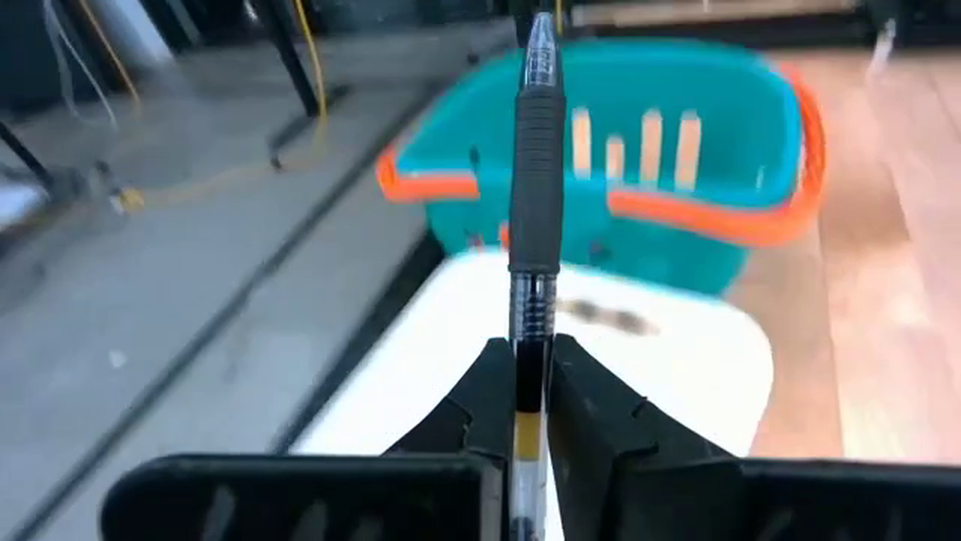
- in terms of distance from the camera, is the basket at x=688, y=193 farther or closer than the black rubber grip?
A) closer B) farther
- B
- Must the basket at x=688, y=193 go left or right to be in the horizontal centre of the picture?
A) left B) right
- A
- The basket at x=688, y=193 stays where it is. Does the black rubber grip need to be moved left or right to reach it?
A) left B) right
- B
